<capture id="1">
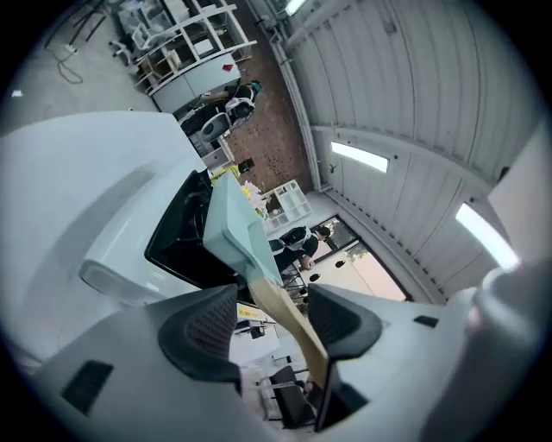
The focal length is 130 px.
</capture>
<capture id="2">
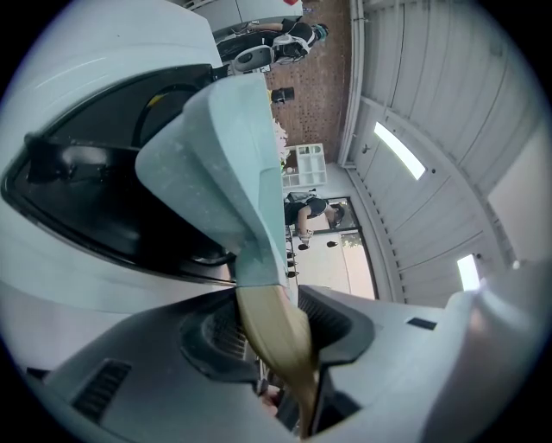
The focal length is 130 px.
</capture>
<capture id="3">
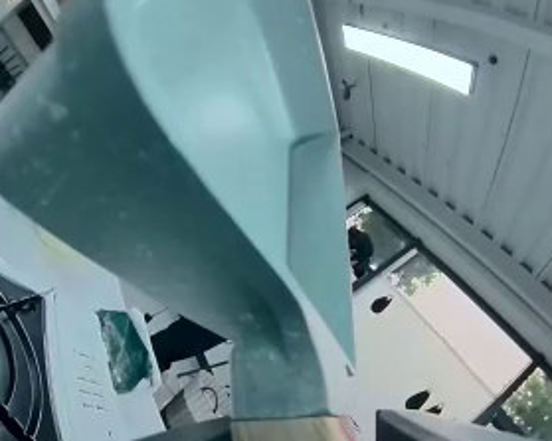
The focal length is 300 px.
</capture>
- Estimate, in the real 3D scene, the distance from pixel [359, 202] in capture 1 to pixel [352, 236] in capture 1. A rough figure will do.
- 0.9 metres
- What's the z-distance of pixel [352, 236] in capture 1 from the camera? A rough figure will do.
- 3.0 metres
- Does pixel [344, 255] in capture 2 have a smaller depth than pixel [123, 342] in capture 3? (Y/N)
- N
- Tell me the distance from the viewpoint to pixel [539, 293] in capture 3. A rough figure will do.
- 2.0 metres
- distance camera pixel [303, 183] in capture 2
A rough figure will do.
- 3.3 metres
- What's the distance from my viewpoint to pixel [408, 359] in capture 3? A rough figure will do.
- 2.4 metres
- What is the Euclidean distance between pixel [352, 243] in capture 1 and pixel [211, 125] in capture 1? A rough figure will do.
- 3.6 metres
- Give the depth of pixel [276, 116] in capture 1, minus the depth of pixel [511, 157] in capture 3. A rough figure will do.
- 0.8 metres
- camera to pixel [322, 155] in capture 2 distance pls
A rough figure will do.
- 3.1 metres
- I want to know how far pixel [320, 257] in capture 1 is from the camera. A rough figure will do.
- 2.9 metres
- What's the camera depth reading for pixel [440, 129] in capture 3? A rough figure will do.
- 2.5 metres
